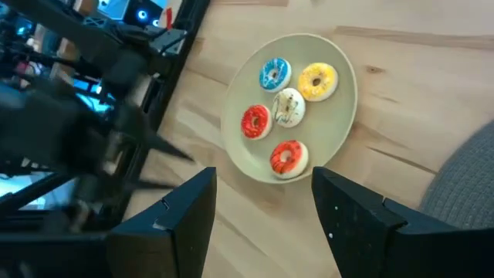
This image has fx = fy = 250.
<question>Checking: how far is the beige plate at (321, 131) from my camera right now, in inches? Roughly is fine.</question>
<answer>12 inches</answer>
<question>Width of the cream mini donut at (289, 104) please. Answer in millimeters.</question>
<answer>42 millimeters</answer>
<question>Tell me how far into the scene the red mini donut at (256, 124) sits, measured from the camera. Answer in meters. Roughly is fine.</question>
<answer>0.35 meters</answer>
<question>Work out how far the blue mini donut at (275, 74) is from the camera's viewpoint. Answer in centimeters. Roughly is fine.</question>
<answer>35 centimeters</answer>
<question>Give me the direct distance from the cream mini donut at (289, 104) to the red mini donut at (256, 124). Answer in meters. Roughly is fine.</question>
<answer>0.06 meters</answer>
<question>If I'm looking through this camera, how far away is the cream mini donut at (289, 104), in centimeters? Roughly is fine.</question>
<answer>32 centimeters</answer>
